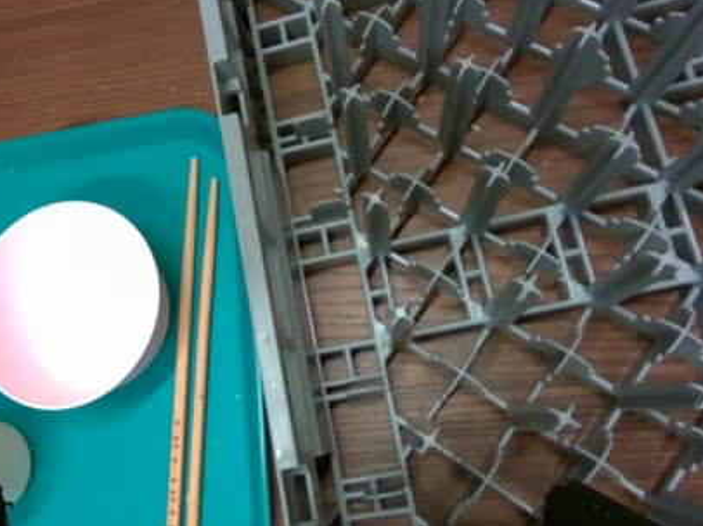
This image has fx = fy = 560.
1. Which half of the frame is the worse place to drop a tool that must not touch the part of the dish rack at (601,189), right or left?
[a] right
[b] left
a
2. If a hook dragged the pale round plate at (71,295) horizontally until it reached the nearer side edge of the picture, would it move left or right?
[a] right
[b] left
b
